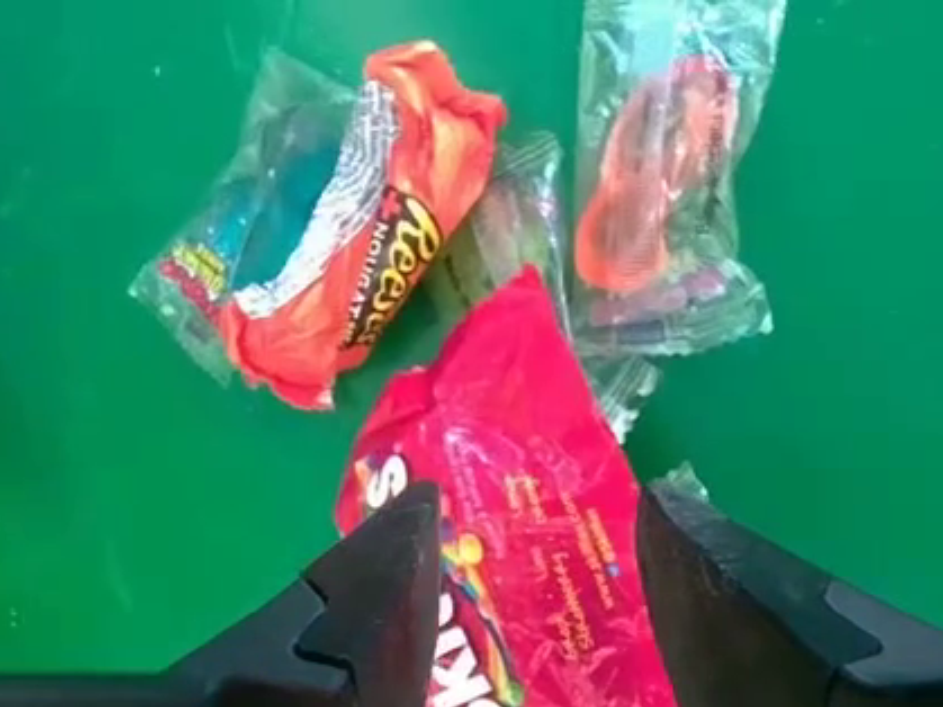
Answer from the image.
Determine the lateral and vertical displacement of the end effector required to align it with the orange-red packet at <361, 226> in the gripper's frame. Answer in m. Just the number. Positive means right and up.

(-0.036, 0.037)

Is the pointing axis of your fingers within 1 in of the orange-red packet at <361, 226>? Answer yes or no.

no

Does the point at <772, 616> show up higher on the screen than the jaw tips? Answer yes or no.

no

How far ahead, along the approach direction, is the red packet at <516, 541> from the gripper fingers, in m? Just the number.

0.021

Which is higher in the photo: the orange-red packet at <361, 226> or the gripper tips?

the orange-red packet at <361, 226>

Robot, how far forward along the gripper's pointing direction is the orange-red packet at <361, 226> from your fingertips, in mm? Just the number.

54

